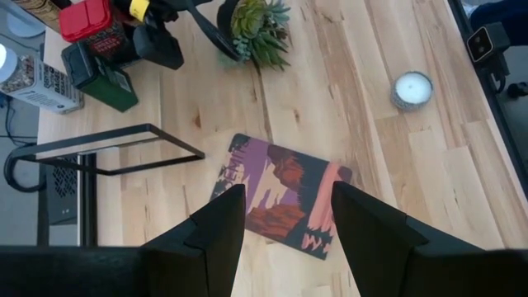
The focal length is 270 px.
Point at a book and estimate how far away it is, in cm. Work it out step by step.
Position in the image: (284, 194)
Edges: (265, 236), (295, 151)
Size in pixels = sqrt((295 - 265)**2 + (236 - 151)**2) = 90 px
Actual size ~ 15.1 cm
Depth = focal length * actual size / size in pixels = 270 * 15.1 / 90 = 45.3 cm
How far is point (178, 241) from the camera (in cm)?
6.1
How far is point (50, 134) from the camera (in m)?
0.380
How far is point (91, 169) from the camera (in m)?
0.481
